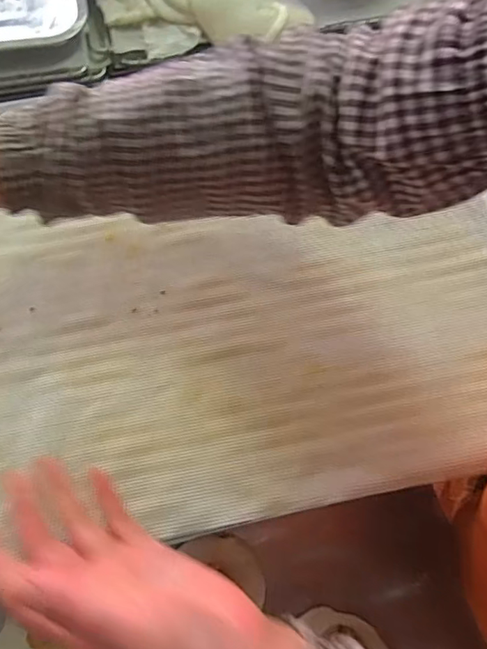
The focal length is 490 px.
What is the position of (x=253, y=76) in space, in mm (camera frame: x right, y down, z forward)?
(1, -137, 283)

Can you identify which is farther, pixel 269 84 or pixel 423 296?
pixel 423 296

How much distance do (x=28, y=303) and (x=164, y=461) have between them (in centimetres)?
15.9

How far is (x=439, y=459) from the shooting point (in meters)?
0.386

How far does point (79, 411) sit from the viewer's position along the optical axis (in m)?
0.338

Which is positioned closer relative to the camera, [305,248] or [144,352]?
[144,352]

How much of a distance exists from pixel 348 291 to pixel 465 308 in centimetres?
9.0

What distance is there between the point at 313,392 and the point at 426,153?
179 millimetres

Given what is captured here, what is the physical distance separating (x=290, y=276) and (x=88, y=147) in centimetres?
20.2

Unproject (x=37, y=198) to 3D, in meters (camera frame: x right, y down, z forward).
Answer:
(-0.121, -0.074, 0.267)

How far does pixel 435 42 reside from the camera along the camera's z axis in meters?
0.249

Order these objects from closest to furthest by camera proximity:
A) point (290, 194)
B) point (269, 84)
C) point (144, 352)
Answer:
point (269, 84) < point (290, 194) < point (144, 352)

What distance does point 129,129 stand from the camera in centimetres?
26.7

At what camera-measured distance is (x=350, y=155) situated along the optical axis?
0.287 meters

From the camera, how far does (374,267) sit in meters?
0.437

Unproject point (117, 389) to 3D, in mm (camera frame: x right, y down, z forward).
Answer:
(-95, 48, 350)

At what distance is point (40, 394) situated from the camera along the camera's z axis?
0.336 m

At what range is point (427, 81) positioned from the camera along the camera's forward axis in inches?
9.87

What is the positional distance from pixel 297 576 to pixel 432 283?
27.7cm

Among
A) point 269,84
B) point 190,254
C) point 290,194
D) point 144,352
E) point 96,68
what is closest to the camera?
point 269,84

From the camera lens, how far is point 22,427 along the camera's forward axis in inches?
12.84

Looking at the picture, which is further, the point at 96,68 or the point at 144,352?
the point at 96,68

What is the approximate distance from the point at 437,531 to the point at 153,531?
1.019 ft
